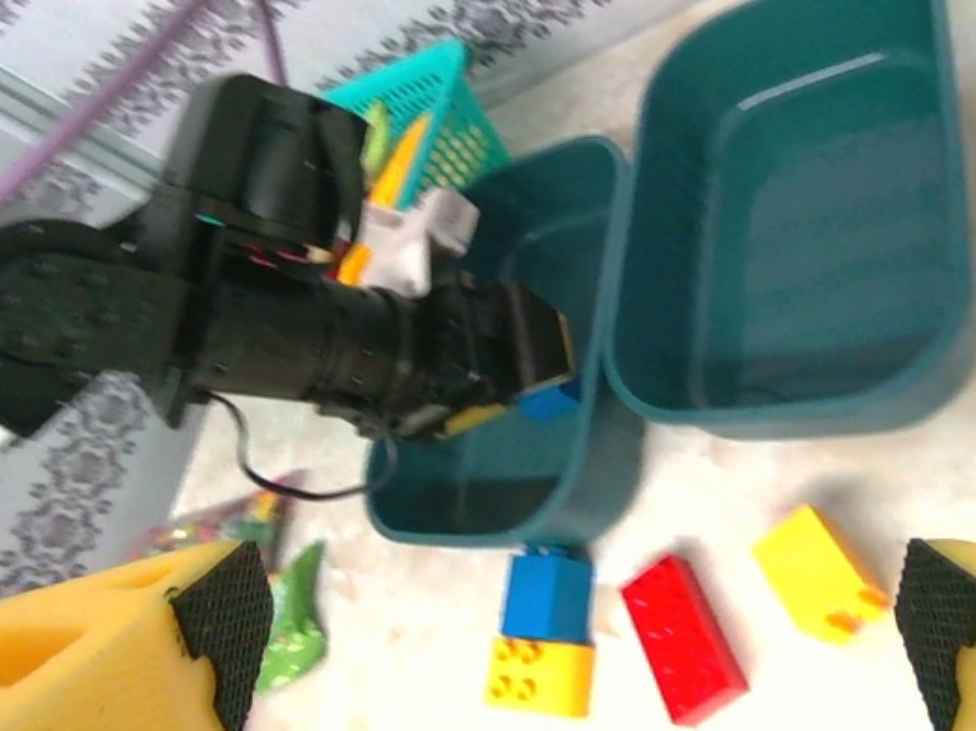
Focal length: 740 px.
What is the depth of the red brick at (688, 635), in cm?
33.2
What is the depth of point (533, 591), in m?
0.36
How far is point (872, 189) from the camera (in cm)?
38.0
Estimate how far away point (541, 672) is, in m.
0.35
